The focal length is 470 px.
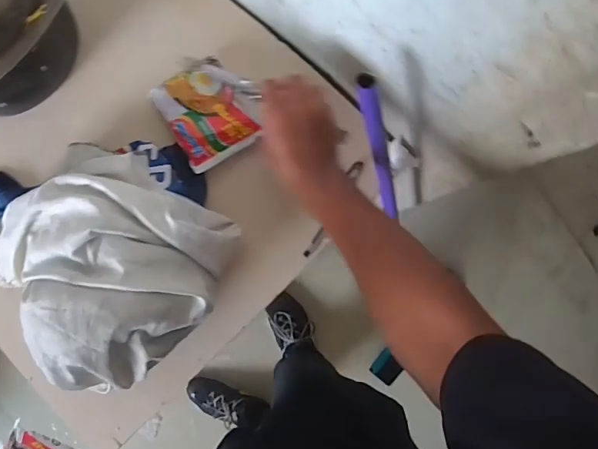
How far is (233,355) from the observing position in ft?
4.286

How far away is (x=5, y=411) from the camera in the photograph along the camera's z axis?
1229 millimetres

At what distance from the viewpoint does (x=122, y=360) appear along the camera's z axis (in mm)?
480

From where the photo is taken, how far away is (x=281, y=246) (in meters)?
0.624

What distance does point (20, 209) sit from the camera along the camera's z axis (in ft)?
1.573

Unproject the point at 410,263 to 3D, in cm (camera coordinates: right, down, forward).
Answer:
(9.4, 3.0, 39.0)

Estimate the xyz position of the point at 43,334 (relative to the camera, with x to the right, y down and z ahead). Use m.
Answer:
(-0.272, 0.109, 0.441)

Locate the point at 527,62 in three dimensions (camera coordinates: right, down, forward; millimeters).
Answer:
(180, -135, 329)

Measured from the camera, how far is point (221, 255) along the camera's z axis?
0.525 m

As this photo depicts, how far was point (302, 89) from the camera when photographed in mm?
510

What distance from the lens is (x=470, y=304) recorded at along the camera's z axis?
35.7 centimetres

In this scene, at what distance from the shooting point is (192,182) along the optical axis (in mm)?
583
